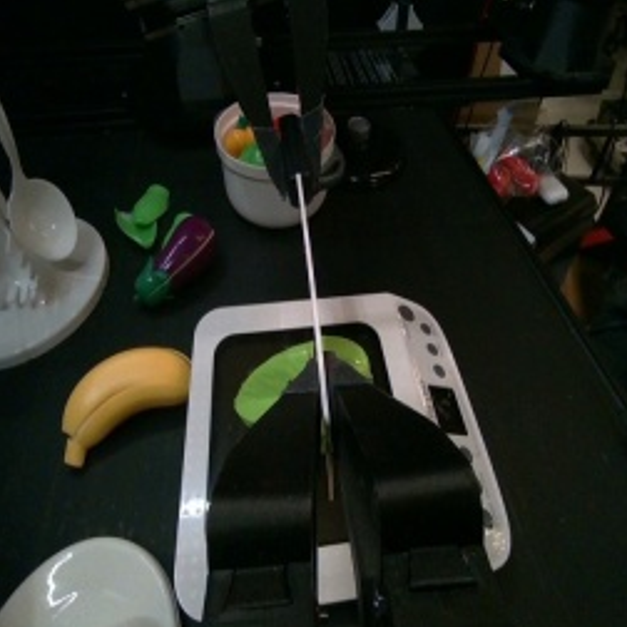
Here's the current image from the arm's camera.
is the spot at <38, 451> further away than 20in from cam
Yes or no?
no
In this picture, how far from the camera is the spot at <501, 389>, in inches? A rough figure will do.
Close to 13in.
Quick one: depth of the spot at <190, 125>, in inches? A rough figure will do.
Looks like 20in.
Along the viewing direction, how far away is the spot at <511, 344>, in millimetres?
Maybe 352mm.
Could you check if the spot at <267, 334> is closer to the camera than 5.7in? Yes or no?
no
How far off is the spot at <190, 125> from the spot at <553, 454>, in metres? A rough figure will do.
0.49m
